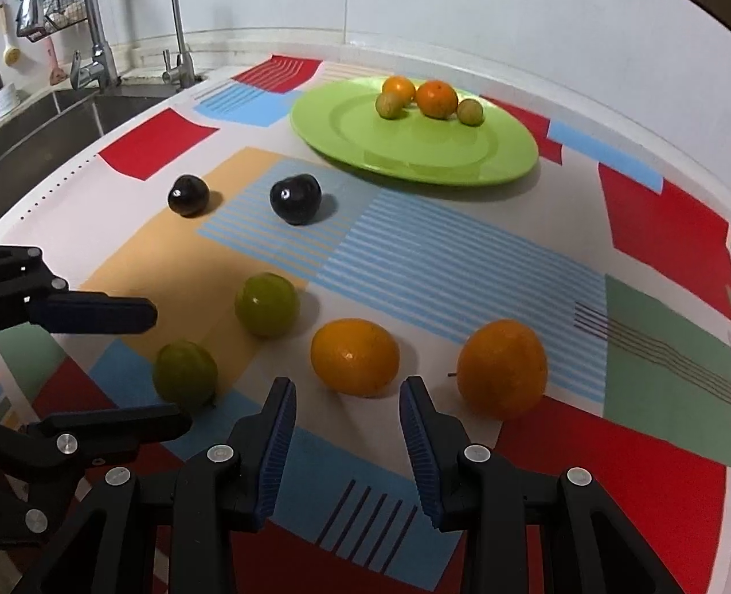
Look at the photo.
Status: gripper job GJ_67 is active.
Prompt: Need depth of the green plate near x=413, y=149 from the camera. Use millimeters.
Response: About 267 mm.

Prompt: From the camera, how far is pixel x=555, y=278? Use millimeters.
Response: About 195 mm.

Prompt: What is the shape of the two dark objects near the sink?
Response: The two dark objects are roughly spherical.

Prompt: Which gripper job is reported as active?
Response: The active gripper job is GJ_67.

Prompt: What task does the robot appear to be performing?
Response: Picking up and sorting fruit.

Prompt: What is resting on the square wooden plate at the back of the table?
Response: The plate is round and green; small fruits.

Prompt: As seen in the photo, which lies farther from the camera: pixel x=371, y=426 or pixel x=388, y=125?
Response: Pixel x=388, y=125.

